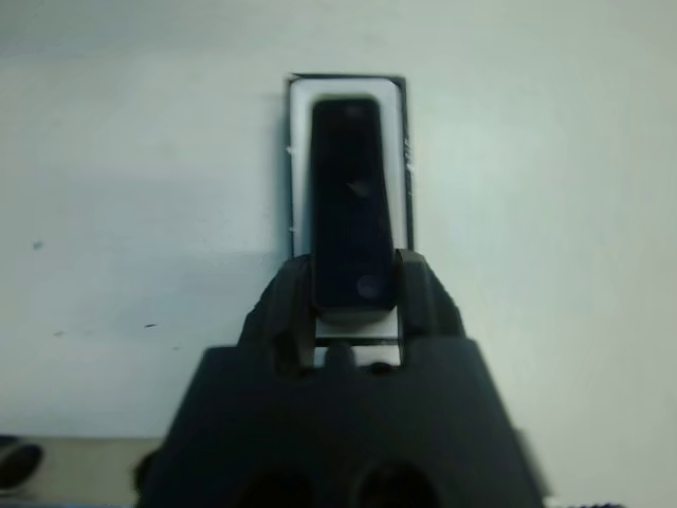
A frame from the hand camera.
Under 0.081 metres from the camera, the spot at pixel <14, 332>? No.
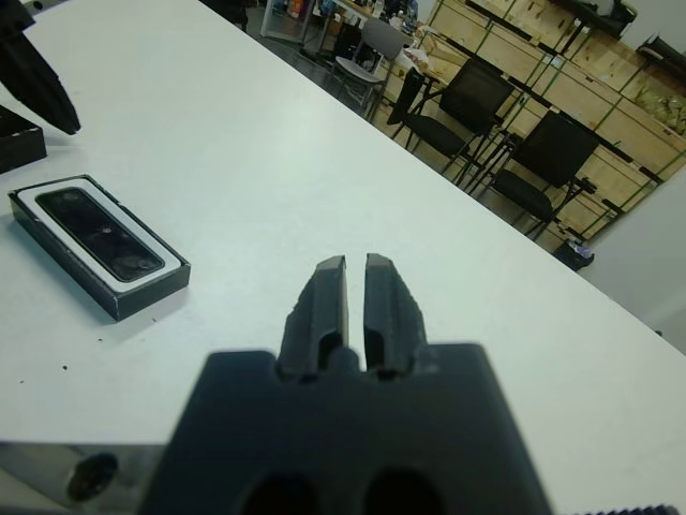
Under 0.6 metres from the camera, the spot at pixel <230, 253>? Yes.
